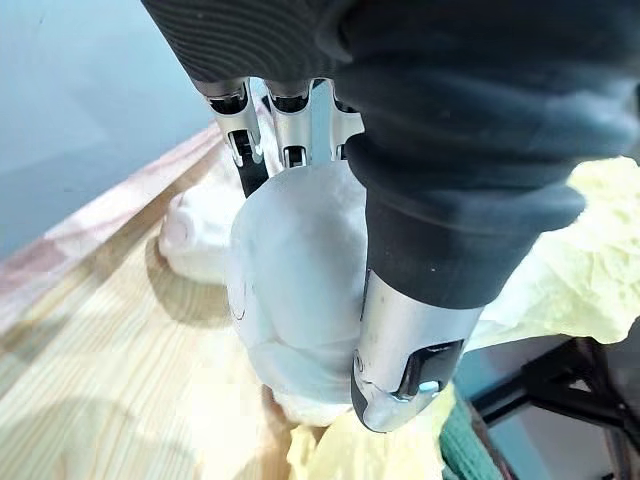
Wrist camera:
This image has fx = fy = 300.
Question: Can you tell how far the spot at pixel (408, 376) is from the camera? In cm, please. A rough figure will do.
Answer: 7 cm.

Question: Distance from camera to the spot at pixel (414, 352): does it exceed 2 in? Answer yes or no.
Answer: Yes.

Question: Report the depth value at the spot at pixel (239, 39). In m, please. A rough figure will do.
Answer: 0.07 m.

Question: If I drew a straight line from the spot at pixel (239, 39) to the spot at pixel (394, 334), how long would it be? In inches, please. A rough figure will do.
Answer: 3 in.

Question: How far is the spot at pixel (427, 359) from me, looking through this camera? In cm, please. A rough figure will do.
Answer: 7 cm.

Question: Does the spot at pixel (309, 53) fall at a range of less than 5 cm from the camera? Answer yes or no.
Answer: No.

